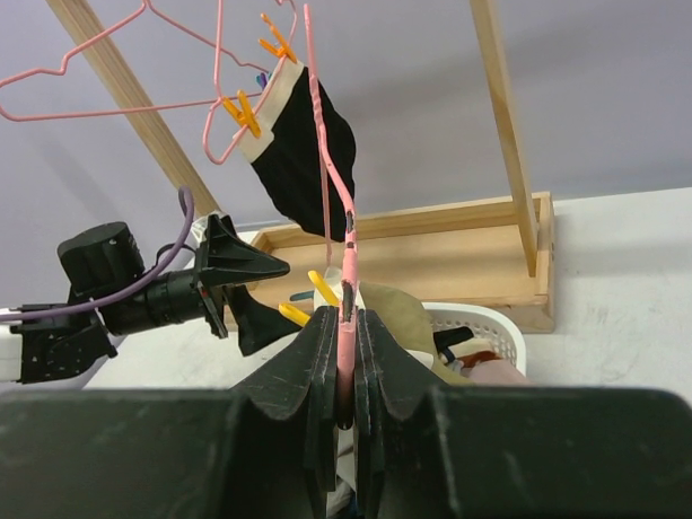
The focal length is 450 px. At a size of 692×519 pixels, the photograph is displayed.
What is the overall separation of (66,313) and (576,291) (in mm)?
585

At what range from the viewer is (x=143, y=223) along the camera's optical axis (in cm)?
99.9

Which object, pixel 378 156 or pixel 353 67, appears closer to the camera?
pixel 353 67

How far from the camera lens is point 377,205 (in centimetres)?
93.7

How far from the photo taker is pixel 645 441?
31 mm

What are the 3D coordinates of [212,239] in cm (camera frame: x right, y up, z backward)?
(-14.0, 2.1, -46.7)

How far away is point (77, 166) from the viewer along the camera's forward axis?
2.872ft

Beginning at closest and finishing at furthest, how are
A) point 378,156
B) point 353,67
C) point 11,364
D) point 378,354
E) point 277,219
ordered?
point 378,354 → point 11,364 → point 353,67 → point 378,156 → point 277,219

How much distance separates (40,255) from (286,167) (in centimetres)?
55.8

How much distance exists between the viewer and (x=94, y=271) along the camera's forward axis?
42.0 centimetres

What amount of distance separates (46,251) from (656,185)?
1065 millimetres

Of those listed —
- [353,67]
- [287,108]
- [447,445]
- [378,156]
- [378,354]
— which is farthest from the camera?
[378,156]

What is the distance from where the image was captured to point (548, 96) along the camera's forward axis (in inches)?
26.43

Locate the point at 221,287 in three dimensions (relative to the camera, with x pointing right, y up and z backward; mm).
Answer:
(-133, -30, -479)

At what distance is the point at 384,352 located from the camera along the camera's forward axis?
3.87 inches

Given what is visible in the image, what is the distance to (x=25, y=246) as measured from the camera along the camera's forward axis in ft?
2.589

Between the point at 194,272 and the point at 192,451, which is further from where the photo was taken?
the point at 194,272

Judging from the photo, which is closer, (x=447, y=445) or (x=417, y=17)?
(x=447, y=445)

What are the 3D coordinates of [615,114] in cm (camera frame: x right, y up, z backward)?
(40.3, 21.7, -65.3)

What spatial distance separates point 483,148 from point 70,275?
25.30 inches

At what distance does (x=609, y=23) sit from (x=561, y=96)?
110 mm

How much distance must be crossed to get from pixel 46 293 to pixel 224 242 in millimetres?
555

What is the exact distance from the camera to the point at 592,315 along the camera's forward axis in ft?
1.774
